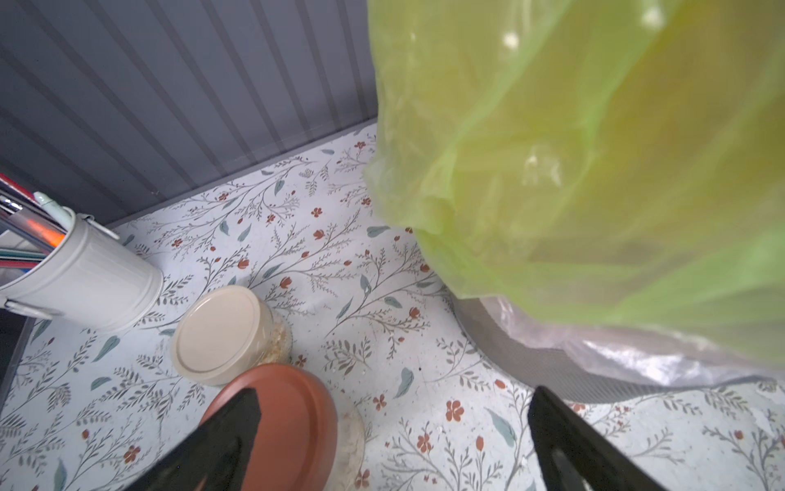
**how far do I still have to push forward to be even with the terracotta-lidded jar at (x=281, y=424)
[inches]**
1.4 inches.

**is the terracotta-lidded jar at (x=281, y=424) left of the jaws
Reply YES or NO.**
YES.

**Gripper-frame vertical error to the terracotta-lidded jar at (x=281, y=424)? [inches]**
Down: 2.8 inches.

